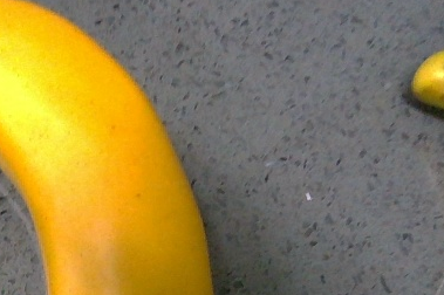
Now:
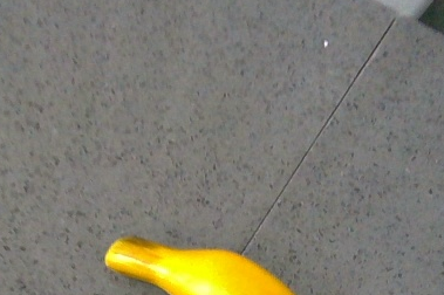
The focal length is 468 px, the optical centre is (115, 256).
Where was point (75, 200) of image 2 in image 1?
[345, 1]
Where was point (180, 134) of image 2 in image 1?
out of view
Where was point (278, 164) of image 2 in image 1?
out of view
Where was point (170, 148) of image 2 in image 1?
out of view
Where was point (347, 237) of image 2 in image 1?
out of view
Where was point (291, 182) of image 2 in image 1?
out of view
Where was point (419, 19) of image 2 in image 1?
out of view
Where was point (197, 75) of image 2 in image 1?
out of view
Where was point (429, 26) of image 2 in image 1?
out of view
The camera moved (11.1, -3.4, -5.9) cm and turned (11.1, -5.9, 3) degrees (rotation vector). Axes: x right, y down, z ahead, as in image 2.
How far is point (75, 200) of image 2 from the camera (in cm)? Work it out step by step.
Match in image 1: (345, 1)
Lens distortion: small
Without the rotation = (345, 1) rotated by (-11.1, 5.9, -3) degrees = (374, 86)
Parallax in x = 374 - 75 = 299 px
Pixels from centre = 374 - 115 = 259 px
Depth = (focal length * move right - pixels from centre * move ahead) / parallax = (468 * 11.1 - 259 * (-5.9)) / 299 = (5194.8 - (-1528.1)) / 299 = 6722.9 / 299 = 22.5 cm
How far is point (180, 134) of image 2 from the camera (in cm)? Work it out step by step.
Match in image 1: out of view, so can't triangulate
Depth ~ 23.9 cm
